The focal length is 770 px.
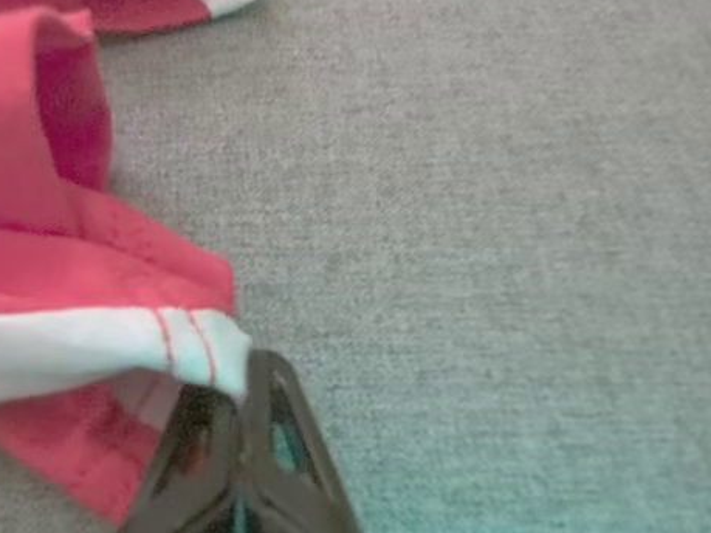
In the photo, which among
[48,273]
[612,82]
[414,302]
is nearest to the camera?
[48,273]

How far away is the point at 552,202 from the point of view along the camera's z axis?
13.5 centimetres

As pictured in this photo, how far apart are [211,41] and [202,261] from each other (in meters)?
0.067

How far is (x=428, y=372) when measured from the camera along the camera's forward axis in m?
0.113

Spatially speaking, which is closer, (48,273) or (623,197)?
(48,273)

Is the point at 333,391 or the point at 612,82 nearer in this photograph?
the point at 333,391

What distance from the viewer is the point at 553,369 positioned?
115 millimetres

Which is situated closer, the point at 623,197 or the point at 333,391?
the point at 333,391

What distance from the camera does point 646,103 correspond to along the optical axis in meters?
0.153

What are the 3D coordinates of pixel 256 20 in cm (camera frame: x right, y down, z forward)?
(-2.0, -5.1, 15.9)

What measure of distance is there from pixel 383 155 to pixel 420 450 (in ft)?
0.178

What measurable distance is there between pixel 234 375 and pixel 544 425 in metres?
0.045

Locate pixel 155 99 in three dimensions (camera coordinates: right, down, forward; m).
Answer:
(-0.037, -0.031, 0.141)

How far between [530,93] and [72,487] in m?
0.108

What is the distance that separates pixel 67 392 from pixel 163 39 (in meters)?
0.086

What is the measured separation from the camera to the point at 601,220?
0.133m

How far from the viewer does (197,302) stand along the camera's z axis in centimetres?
9.8

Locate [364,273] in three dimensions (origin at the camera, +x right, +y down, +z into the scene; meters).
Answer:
(0.001, 0.001, 0.122)

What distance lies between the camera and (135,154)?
0.132 meters

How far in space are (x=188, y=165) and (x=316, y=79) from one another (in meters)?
0.033

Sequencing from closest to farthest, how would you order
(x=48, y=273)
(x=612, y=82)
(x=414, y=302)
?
(x=48, y=273)
(x=414, y=302)
(x=612, y=82)

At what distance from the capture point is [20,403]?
0.094 meters

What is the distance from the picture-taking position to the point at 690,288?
0.126 m
